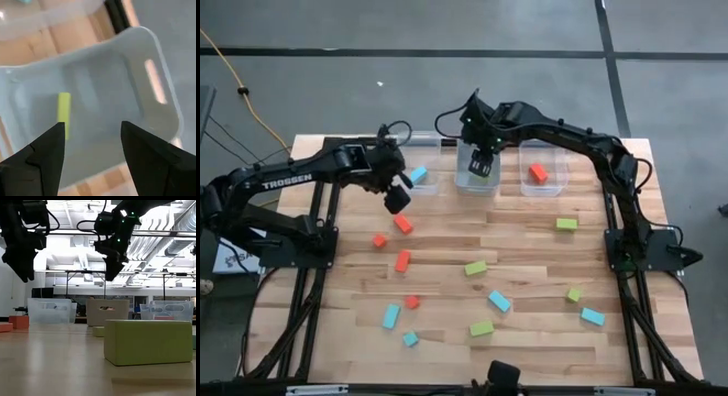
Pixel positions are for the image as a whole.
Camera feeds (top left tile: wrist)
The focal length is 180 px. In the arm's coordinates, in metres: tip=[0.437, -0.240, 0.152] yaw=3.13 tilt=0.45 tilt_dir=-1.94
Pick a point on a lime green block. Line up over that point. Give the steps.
Lime green block: pixel (64, 113)
Going straight down, the gripper lands at: (69, 118)
Error right in the image: about -0.008 m
Error up in the image: about 0.006 m
Image right, in the arm's axes = (cos(yaw), sin(yaw)) = (cos(3.13), sin(3.13)) = (-1.000, 0.012)
Image up, in the arm's axes = (-sin(yaw), cos(yaw)) = (-0.012, -1.000)
Move = error right * image right + error up * image up = -0.008 * (-1.000, 0.012) + 0.006 * (-0.012, -1.000) = (0.008, -0.006) m
Target = tip + move = (0.437, -0.240) + (0.008, -0.006) = (0.445, -0.246) m
Distance to move = sqrt(0.008^2 + (-0.006)^2) = 0.010 m
Lined up already (within 0.02 m)? 0.010 < 0.02, so yes
